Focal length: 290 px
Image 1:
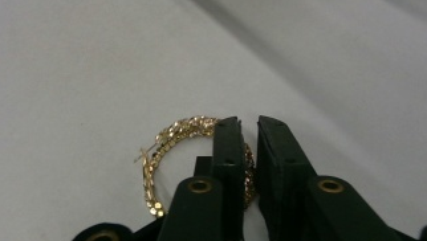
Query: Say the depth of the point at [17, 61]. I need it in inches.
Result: About 6.6 inches.
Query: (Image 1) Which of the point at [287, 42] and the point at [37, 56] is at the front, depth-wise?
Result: The point at [287, 42].
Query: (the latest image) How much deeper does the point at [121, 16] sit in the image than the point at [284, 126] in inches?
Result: About 3.1 inches.
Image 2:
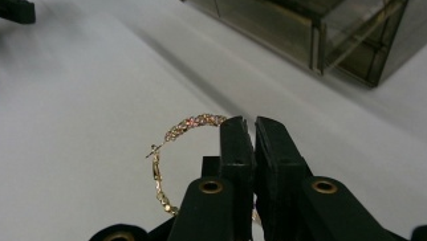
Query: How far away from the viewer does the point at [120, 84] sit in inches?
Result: About 10.7 inches.
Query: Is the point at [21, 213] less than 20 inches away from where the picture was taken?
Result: Yep.
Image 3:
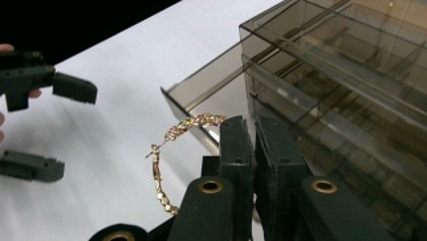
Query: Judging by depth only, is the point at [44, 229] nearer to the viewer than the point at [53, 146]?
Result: Yep.
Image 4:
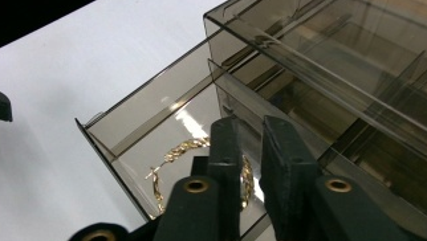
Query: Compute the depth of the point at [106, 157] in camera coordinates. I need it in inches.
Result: About 4.4 inches.
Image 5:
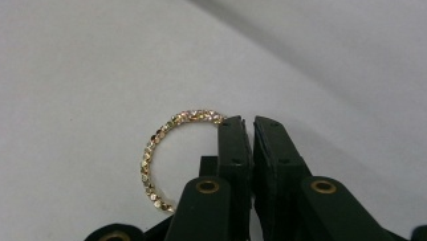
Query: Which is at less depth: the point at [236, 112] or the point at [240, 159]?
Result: The point at [240, 159].
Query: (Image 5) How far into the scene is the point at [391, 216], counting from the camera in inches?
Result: About 3.8 inches.
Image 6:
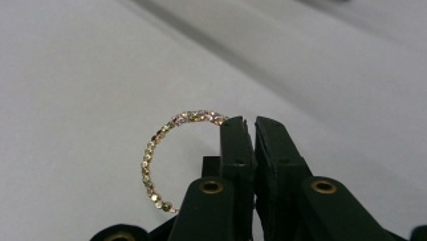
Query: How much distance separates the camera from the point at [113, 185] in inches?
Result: About 6.0 inches.
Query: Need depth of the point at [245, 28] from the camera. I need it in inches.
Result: About 7.5 inches.
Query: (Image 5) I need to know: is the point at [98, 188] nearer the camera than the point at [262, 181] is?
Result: Nope.
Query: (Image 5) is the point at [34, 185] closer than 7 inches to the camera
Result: Yep.
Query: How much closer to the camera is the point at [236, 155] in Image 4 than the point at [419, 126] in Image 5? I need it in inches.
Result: 1.1 inches.
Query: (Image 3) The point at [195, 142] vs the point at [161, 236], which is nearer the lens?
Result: The point at [161, 236].
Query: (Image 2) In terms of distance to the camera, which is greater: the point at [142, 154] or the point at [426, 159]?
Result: The point at [142, 154].
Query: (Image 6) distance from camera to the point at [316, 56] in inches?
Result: About 6.7 inches.
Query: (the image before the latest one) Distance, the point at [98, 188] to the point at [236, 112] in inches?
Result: About 2.6 inches.
